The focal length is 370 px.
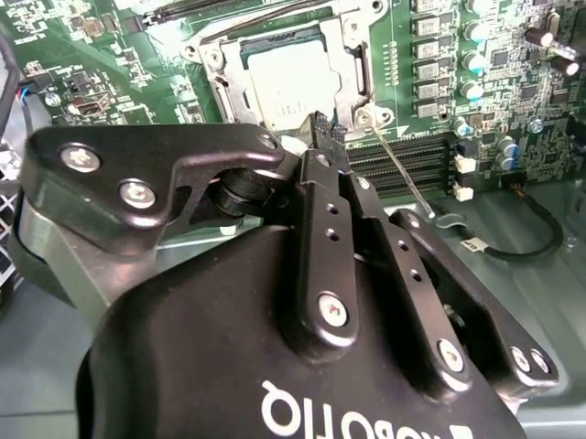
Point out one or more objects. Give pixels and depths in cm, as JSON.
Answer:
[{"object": "thin metal locking lever", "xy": [404, 174], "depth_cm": 21.3}, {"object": "cpu cover", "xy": [352, 69], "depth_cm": 18.1}]

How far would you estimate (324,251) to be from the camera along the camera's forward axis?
83 mm

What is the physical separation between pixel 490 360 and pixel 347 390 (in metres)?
0.049

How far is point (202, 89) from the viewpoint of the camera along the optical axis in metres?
0.197

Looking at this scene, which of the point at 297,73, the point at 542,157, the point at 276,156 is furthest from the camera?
the point at 542,157

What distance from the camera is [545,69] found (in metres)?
0.183

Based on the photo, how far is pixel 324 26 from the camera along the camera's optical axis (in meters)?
0.167

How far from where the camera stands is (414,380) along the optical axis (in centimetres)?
7.2

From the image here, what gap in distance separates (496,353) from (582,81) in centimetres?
17.2

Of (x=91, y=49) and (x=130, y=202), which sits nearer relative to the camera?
(x=130, y=202)

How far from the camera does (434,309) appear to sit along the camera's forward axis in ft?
0.277

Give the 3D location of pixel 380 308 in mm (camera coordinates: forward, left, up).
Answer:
(88, -22, -22)

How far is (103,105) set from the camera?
7.73 inches

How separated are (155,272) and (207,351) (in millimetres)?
25

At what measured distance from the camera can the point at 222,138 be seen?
107 mm

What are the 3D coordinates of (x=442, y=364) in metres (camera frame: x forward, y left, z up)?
(0.070, -0.030, -0.029)

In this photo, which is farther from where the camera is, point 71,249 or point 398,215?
point 398,215

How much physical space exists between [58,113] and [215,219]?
16.1 cm
